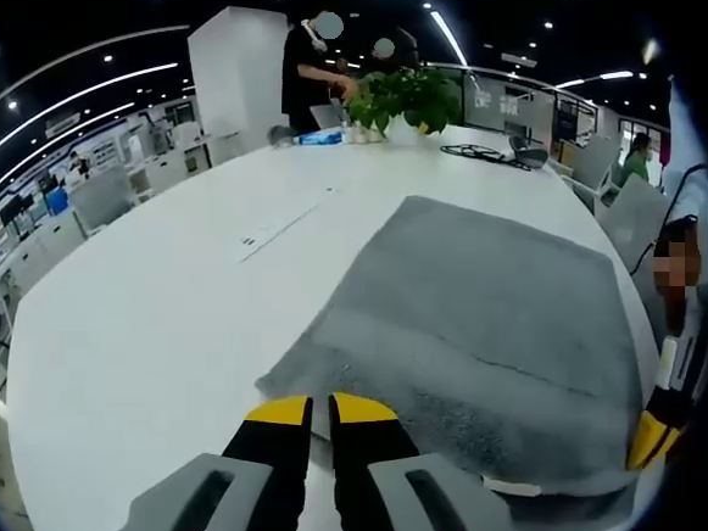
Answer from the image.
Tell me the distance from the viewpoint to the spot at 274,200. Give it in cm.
44.6 centimetres.
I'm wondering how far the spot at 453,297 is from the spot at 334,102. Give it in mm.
1684 millimetres.
